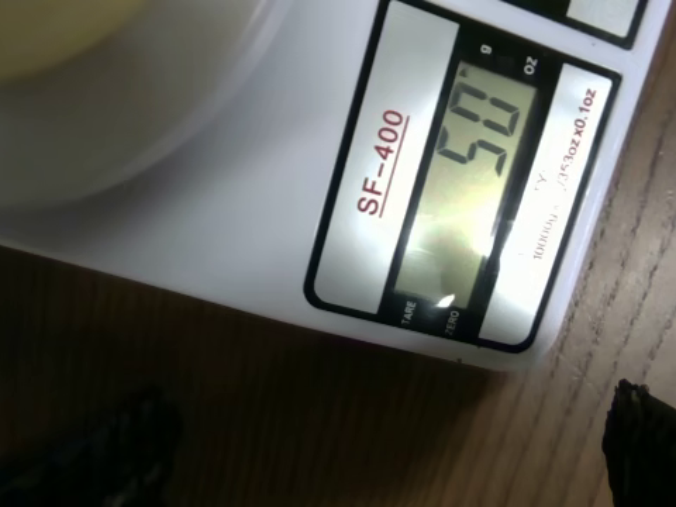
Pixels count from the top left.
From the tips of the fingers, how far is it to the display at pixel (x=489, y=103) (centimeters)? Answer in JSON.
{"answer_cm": 7.0}

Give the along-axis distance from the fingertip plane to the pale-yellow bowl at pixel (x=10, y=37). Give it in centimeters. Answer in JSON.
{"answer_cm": 1.1}

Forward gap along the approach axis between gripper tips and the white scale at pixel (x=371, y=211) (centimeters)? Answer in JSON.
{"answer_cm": 2.3}

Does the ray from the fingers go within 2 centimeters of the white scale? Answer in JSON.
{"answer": false}

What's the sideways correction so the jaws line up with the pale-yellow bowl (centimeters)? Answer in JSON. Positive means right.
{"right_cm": -6.2}

